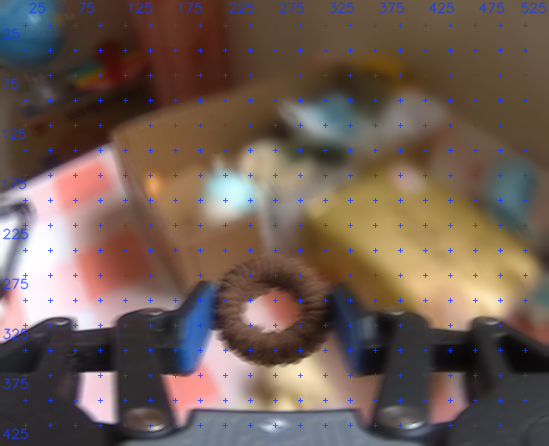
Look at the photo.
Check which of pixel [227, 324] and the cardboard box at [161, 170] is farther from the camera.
cardboard box at [161, 170]
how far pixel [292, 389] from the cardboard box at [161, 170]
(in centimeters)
22.7
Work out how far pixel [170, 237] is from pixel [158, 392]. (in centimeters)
18.5
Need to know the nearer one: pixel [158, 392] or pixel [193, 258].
pixel [158, 392]
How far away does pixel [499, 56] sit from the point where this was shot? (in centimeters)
37.2
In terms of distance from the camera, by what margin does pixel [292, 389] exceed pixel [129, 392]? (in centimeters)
15.2
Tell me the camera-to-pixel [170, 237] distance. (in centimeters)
25.0
